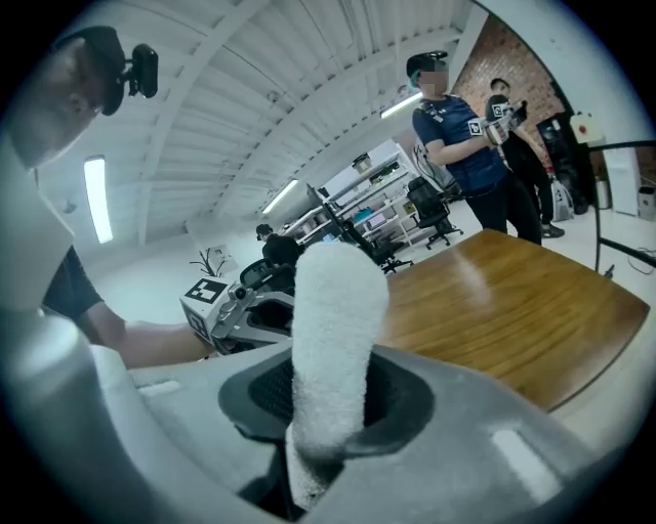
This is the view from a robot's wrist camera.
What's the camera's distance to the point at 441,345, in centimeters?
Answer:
Somewhere near 23.7 centimeters.
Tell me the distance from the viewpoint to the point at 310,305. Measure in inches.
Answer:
The point at 310,305 sits about 3.1 inches away.
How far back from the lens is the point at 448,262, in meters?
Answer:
It's 0.458 meters away.
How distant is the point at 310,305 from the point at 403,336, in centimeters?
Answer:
33.4 centimeters or so.
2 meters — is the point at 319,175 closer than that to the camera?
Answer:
Nope
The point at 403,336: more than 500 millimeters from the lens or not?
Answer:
Nope
